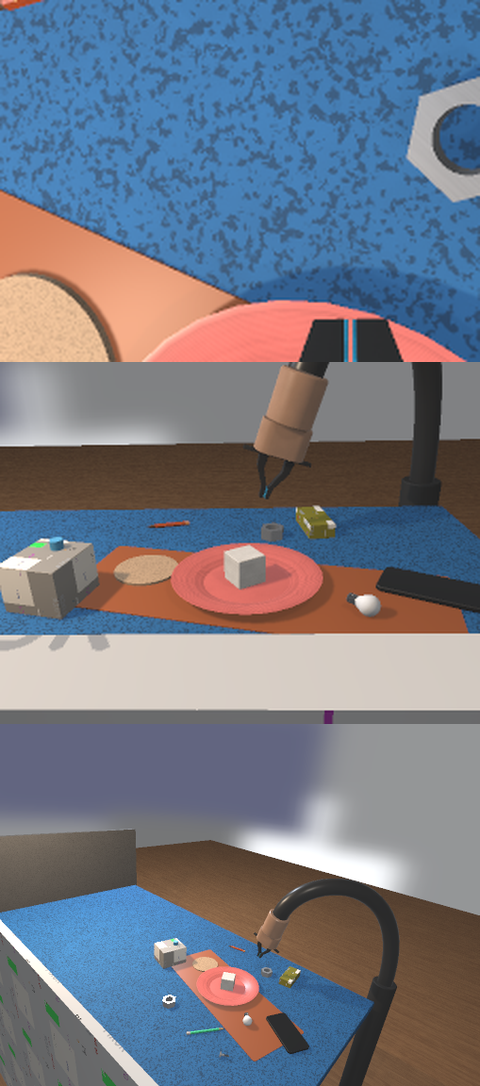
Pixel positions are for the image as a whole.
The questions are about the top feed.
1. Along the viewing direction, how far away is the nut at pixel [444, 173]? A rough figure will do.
I'd say 17 cm.
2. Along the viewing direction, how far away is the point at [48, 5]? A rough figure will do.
I'd say 28 cm.
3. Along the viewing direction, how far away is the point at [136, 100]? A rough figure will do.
I'd say 26 cm.
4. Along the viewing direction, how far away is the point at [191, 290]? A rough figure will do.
I'd say 25 cm.
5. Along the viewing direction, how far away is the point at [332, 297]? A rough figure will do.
I'd say 22 cm.
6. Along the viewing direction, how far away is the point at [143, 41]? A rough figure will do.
I'd say 25 cm.
